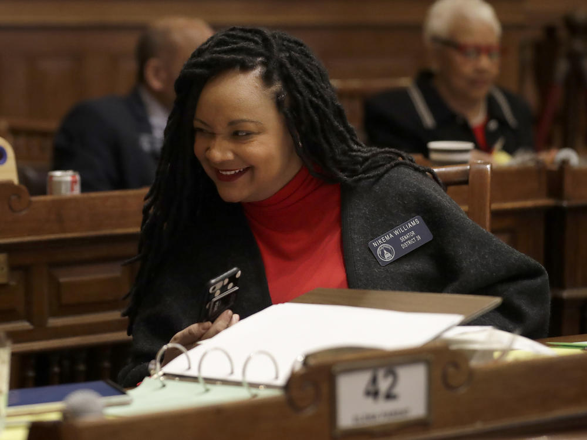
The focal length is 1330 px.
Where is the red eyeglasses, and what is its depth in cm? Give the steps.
Location: (471, 49)
Edge pixels: (431, 40), (501, 54)
Span in pixels = sqrt((501 - 431)**2 + (54 - 40)**2) = 71 px
True span ~ 16.3 cm
Distance from the camera = focal length * true span / span in pixels = 1330 * 16.3 / 71 = 305.3 cm
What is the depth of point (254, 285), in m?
1.66
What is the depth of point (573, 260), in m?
2.52
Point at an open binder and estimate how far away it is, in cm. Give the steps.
Location: (321, 331)
Edge pixels: (162, 370), (498, 298)
Span in pixels = sqrt((498 - 162)**2 + (370 - 298)**2) = 344 px
True span ~ 33.8 cm
Distance from the camera = focal length * true span / span in pixels = 1330 * 33.8 / 344 = 130.7 cm
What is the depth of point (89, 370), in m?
2.32
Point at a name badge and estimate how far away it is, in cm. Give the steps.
Location: (400, 241)
Edge pixels: (373, 254), (427, 227)
Span in pixels = sqrt((427 - 373)**2 + (254 - 227)**2) = 60 px
True span ~ 7.5 cm
Distance from the camera = focal length * true span / span in pixels = 1330 * 7.5 / 60 = 166.2 cm
